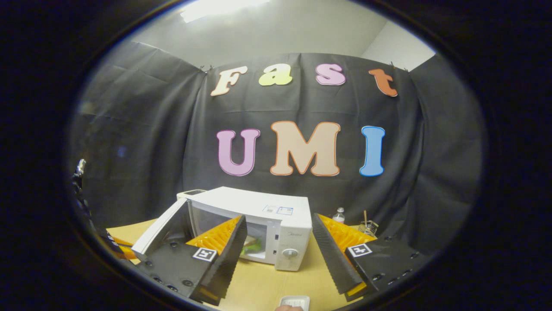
(1) Please determine whether the surface at (x=206, y=187) is closer to the camera than the bottle near (x=340, y=215).
Solution: no
(2) For the microwave near (x=276, y=207) and the surface at (x=280, y=141), whose distance to the camera is larger?
Solution: The surface at (x=280, y=141) is further away.
(3) Would you say the surface at (x=209, y=249) lies more than 2 inches from where the camera is?
Solution: yes
(4) Camera-to-surface at (x=311, y=256) range?
Solution: The camera is 16.2 inches from the surface at (x=311, y=256).
